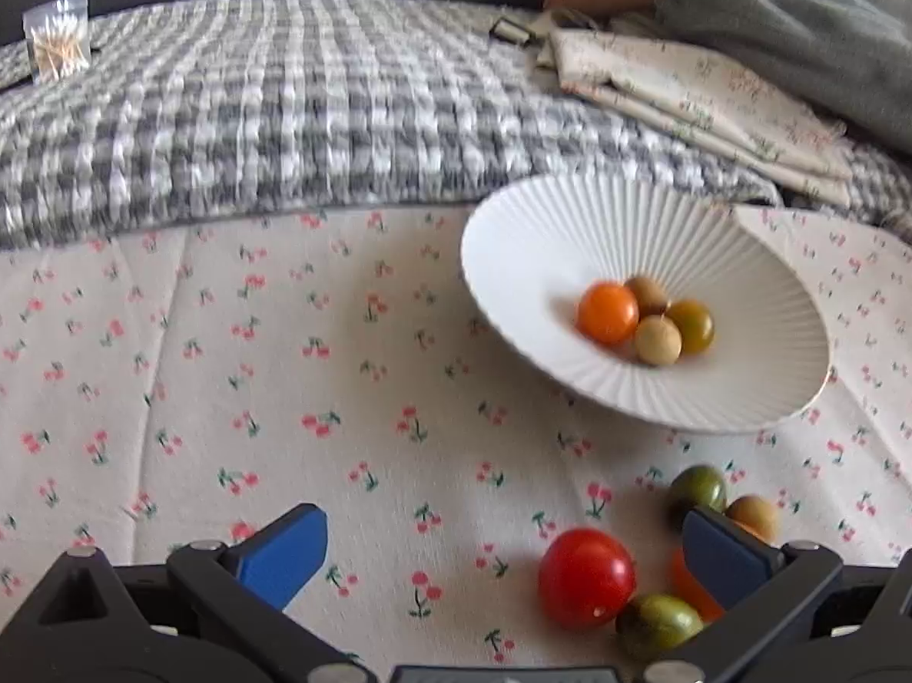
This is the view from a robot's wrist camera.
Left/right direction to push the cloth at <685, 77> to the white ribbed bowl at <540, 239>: left.
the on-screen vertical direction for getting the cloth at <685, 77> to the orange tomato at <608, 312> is down
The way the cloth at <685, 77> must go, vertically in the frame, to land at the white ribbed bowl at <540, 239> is down.
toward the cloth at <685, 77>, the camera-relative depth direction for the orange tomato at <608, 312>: farther
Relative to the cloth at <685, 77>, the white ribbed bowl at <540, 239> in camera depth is closer.
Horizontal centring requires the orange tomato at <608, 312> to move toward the left.
